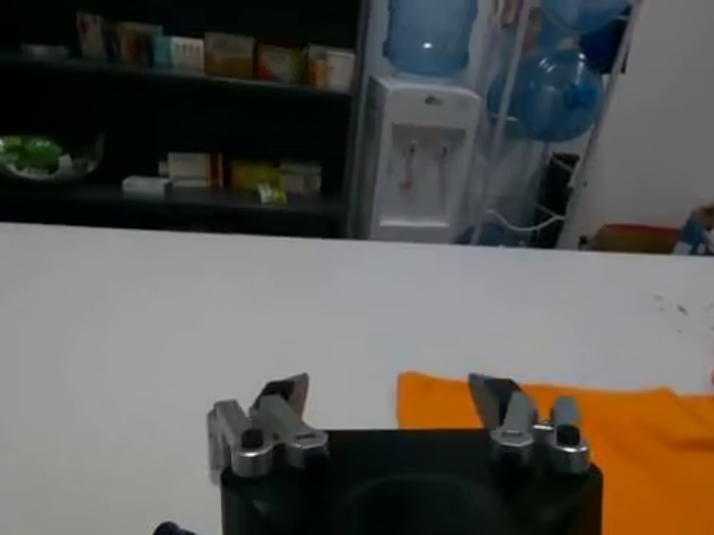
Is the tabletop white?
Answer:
Yes, the tabletop is white.
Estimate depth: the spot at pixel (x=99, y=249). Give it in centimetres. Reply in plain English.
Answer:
The spot at pixel (x=99, y=249) sits about 54.4 cm away.
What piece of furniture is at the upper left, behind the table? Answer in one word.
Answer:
Shelf
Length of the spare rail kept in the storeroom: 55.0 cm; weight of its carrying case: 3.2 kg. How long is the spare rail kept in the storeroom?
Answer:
The spare rail is 55.0 cm long.
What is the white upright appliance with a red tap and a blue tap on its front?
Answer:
A water dispenser
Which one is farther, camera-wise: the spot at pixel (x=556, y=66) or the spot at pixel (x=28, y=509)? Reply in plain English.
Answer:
The spot at pixel (x=556, y=66) is further.
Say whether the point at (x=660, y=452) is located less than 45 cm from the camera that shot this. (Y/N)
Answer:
Y.
